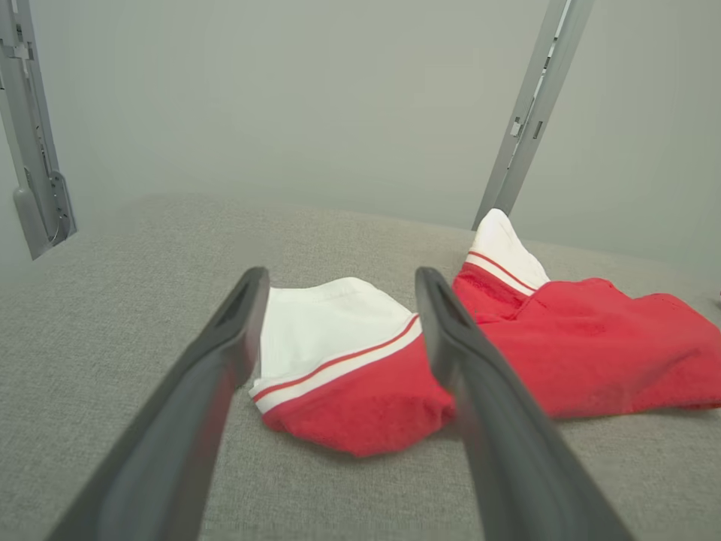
larger camera distance the garment seen at (563,346) or pixel (348,433): the garment seen at (563,346)
estimated 3D distance, pixel (458,332) to the garment seen at (563,346): 215 millimetres
distant one of pixel (458,332), pixel (289,457): pixel (289,457)
depth of pixel (31,384): 212 millimetres
3D distance between pixel (508,415) and pixel (229,108): 802 millimetres
pixel (508,415) distance to camera: 66 millimetres
real distance pixel (348,433) to pixel (289,457): 38 millimetres
